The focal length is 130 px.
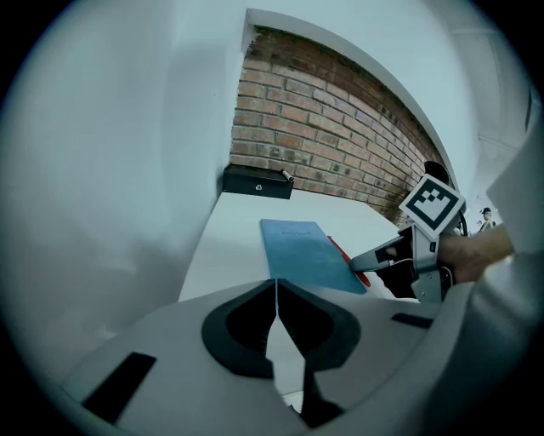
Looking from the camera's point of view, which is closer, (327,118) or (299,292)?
(299,292)

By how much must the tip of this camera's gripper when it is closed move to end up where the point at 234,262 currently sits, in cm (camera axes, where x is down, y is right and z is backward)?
(2.2, -7.2, -8.6)

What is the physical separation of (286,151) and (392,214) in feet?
3.418

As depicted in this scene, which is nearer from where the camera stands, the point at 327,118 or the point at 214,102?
the point at 214,102

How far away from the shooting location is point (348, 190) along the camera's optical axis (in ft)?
2.204

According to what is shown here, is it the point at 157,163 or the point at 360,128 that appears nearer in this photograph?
the point at 157,163

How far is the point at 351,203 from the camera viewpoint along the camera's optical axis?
0.644 m

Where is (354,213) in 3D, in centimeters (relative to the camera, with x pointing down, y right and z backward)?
(-1.2, 35.0, -50.8)

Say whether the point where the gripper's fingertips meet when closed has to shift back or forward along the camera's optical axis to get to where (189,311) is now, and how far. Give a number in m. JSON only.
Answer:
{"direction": "back", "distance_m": 0.058}

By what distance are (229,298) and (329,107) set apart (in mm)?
703

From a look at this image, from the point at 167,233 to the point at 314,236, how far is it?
0.997 feet

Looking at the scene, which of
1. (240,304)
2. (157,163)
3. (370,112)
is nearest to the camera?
(240,304)

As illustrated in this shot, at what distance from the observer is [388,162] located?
24.35 inches

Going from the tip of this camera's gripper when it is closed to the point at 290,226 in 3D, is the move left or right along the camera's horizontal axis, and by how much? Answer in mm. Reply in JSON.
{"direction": "right", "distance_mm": 31}

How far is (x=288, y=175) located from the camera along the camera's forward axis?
44.7 centimetres

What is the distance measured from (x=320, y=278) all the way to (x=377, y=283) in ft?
0.448

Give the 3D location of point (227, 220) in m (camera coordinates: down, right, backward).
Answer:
(0.011, -0.106, -0.286)

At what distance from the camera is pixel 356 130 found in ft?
1.664

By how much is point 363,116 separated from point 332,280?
2.483 ft

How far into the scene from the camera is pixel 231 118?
0.405 metres

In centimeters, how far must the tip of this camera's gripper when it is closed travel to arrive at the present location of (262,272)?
9.4

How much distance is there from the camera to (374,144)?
0.553 metres

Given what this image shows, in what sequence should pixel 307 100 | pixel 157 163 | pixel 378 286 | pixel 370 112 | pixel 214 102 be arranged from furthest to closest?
pixel 370 112 → pixel 307 100 → pixel 214 102 → pixel 378 286 → pixel 157 163

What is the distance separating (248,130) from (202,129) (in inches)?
9.98

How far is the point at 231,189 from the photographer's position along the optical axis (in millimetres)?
420

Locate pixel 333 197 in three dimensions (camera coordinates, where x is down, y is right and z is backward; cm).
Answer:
(-10.2, 32.3, -65.3)

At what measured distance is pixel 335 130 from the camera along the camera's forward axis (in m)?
0.500
